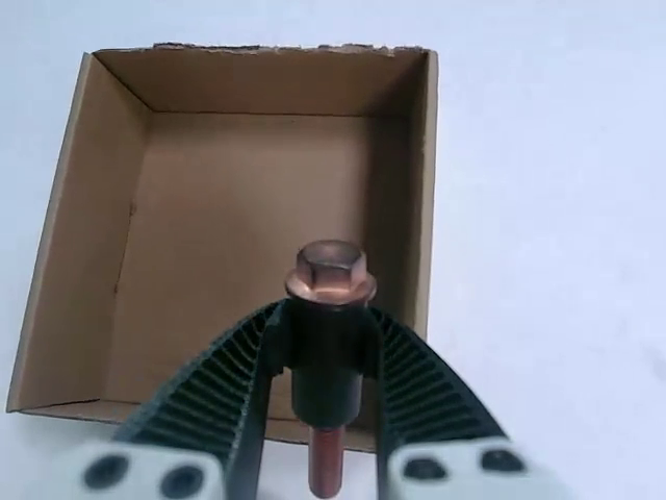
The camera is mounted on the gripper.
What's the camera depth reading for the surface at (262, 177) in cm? around 24.2 cm
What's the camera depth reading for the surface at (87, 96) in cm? around 20.7 cm
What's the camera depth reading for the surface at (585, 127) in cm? around 22.8 cm
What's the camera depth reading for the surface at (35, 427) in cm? around 22.7 cm
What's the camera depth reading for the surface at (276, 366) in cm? around 12.2 cm
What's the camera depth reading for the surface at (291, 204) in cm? around 23.6 cm
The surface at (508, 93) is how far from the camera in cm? around 23.7 cm
